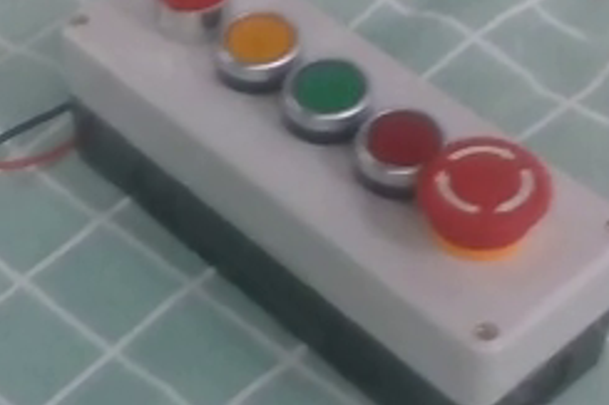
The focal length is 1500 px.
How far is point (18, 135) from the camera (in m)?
0.587
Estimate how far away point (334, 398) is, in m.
0.505
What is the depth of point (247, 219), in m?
0.497
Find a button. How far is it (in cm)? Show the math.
Location: (483, 190)
Edge pixels: (438, 237), (526, 149)
Apparent size = sqrt((526 - 438)^2 + (237 - 149)^2) = 124 px
Actual size ≈ 3.9 cm
Distance = focal length * actual size / apparent size = 1500 * 3.9 / 124 = 47.2 cm
